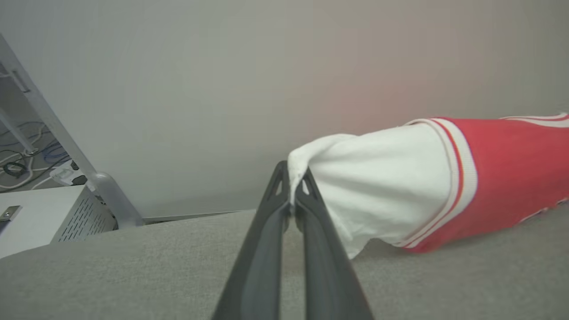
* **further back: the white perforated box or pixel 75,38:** The white perforated box
